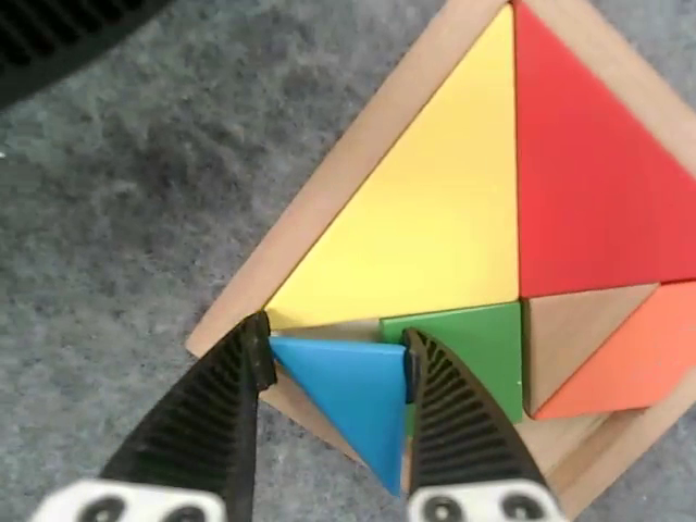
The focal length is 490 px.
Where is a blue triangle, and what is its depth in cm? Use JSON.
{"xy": [353, 381], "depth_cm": 11.4}
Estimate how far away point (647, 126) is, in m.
0.119
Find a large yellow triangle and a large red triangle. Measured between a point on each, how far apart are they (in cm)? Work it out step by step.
Large yellow triangle: pixel (424, 239), depth ≈ 12.2 cm
Large red triangle: pixel (607, 201), depth ≈ 12.2 cm
Difference in the image plane ≈ 4.6 cm
Depth difference = 12.2 − 12.2 = 0.0 cm
Straight-line distance = √(difference in the image plane² + depth difference²) = √(4.6² + 0.0²) = 4.6 cm
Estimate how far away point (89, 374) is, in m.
0.131
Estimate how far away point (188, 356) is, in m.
0.132
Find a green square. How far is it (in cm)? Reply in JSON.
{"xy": [484, 334], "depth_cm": 13.0}
